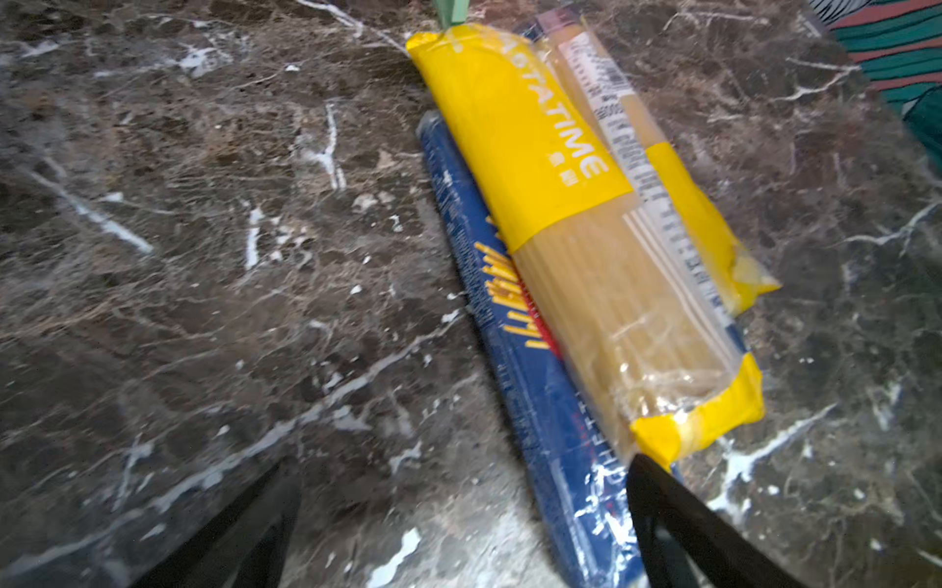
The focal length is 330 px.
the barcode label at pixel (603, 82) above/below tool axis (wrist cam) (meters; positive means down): -0.102
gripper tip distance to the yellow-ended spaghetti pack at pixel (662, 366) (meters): 0.111
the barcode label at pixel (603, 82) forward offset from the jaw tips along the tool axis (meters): 0.198
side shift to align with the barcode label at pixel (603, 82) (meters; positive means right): 0.100
